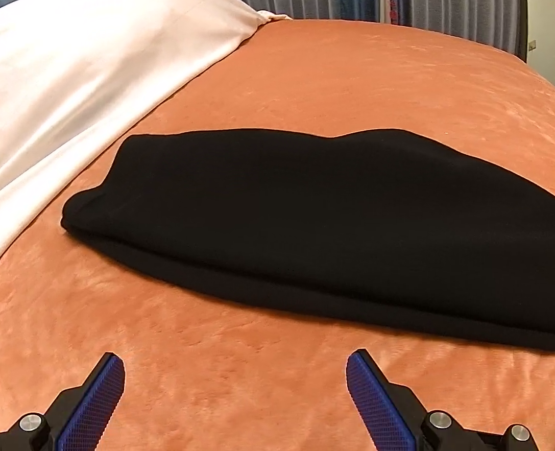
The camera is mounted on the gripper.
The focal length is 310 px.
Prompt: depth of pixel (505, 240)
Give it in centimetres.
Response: Approximately 20.3 centimetres.

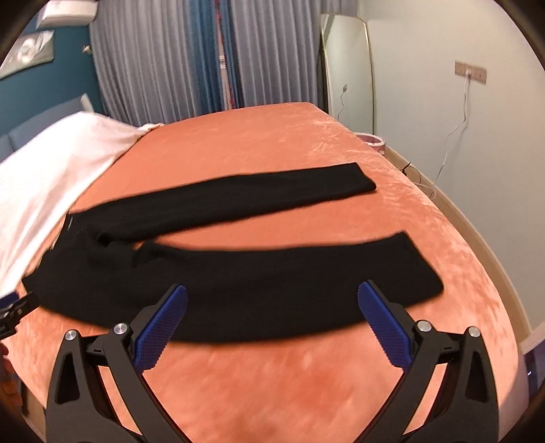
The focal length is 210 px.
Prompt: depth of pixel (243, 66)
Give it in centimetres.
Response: Approximately 147.9 centimetres.

